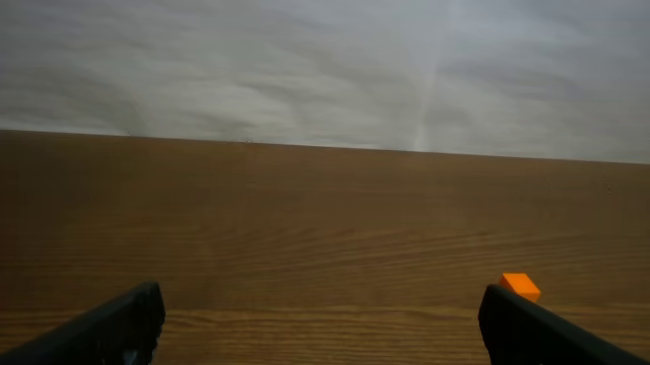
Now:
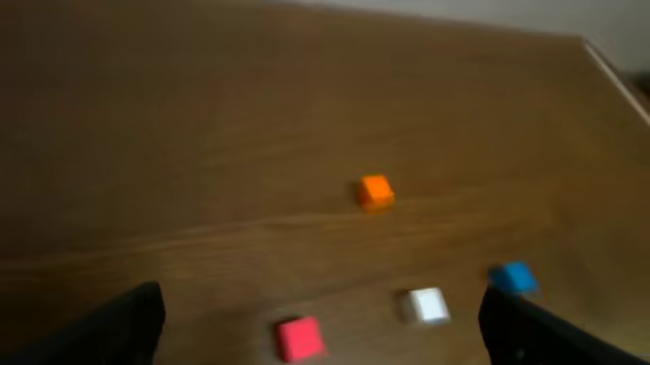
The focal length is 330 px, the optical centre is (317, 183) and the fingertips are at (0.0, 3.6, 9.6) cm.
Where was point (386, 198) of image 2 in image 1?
[532, 294]
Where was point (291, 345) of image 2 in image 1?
out of view
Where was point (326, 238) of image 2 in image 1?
[471, 331]
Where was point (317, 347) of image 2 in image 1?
out of view
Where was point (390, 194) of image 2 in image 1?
[536, 291]
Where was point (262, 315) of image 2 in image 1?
out of view
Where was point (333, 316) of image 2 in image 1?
out of view
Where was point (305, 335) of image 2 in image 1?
out of view
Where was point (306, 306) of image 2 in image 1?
out of view
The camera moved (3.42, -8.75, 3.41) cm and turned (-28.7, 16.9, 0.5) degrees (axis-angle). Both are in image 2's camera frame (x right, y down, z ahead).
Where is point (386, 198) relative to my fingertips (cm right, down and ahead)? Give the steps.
Same point in image 1: (532, 294)
Lens distortion: small
Without the rotation = (532, 294) rotated by (28.7, -16.9, -0.5) degrees = (407, 119)
Shift in y = 119 - 198 = -79 px
Pixels from centre = 119 - 183 = -64 px
Depth = (focal length * move down - pixels from centre * move ahead) / shift = (330 * (-8.75) - (-64) * 3.41) / (-79) = (-2887.5 - (-218.24)) / (-79) = -2669.26 / (-79) = 33.8 cm
Right of the camera = (x - centre x) * depth / focal length = (386 - 317) * 33.8 / 330 = 7.1 cm
Down from the camera = (y - centre y) * depth / focal length = (198 - 183) * 33.8 / 330 = 1.5 cm
From the fingertips = (right, down, depth) - fingertips = (7.1, 1.5, 33.8) - (0.0, 3.6, 9.6) = (7.1, -2.1, 24.2) cm
Between the fingers? no
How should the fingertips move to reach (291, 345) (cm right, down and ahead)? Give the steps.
Same point in image 1: out of view, so can't triangulate
Depth ≈ 24.7 cm
Right of the camera = (x - centre x) * depth / focal length = (291 - 317) * 24.7 / 330 = -1.9 cm
Down from the camera = (y - centre y) * depth / focal length = (345 - 183) * 24.7 / 330 = 12.1 cm
From the fingertips = (right, down, depth) - fingertips = (-1.9, 12.1, 24.7) - (0.0, 3.6, 9.6) = (-1.9, 8.5, 15.1) cm
Between the fingers? no
